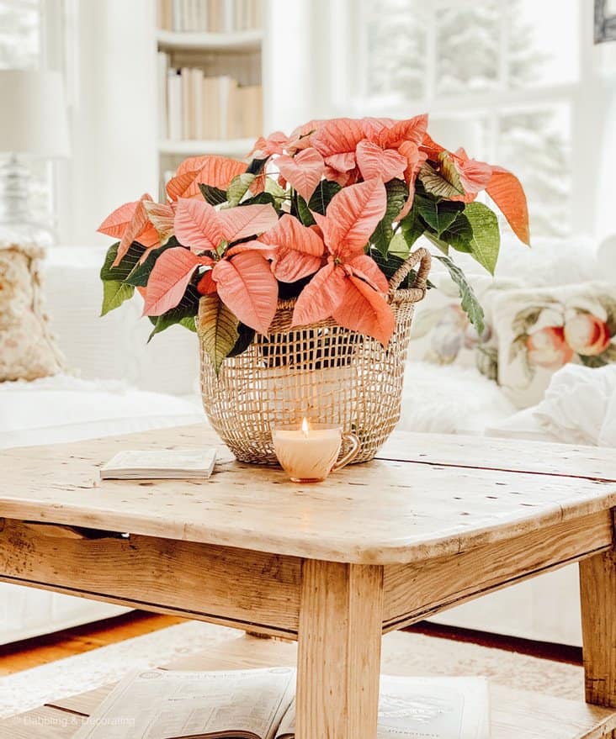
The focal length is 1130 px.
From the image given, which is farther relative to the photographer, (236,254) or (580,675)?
(580,675)

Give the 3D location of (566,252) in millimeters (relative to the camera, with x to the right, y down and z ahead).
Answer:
(661, -299, 2895)

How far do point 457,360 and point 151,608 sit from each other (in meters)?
1.76

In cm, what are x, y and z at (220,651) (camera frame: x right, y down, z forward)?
(-13, 43, 172)

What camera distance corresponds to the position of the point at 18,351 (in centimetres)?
256

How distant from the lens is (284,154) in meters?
1.38

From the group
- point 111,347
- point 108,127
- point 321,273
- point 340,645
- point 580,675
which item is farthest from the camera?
point 108,127

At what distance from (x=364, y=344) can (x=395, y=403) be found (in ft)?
0.35

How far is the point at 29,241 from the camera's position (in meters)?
2.66

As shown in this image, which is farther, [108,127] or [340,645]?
[108,127]

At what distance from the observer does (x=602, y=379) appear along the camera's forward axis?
216cm

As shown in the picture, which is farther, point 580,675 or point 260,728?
point 580,675

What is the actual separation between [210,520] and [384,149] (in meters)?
0.53

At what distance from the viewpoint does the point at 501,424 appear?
7.60ft

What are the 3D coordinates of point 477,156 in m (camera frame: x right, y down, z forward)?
(0.59, -0.74, 3.92)

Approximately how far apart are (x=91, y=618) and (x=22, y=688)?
1.03ft

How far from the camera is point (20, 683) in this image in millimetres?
2047

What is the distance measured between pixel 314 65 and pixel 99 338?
77.1 inches

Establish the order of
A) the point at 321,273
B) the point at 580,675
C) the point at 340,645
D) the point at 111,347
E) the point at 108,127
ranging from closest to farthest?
the point at 340,645, the point at 321,273, the point at 580,675, the point at 111,347, the point at 108,127

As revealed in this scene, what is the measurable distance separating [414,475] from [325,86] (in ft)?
10.8

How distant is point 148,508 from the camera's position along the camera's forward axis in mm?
1118

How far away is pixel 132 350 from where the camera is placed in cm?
295

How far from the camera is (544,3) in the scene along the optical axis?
3928mm
